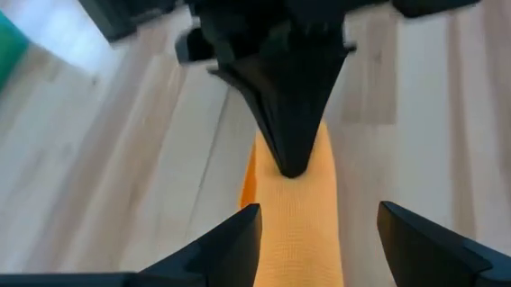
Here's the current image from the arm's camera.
In the gripper's camera frame, the direction toward the green roll is up.
In the gripper's forward direction, the gap from the tips to the orange cloth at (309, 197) measures 5.6 cm.
From the hand's current position, the green roll is to the left.
The forward offset of the green roll from the gripper's fingertips along the tool axis is 25.0 cm.
